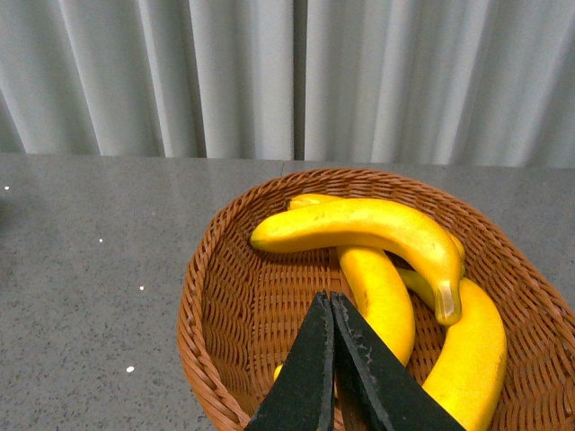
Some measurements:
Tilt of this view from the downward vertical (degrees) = 60
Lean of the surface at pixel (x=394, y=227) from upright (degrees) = 48
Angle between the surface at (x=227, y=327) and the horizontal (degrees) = 59
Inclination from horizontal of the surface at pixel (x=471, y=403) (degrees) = 12
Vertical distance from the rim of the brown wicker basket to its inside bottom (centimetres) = 5.9
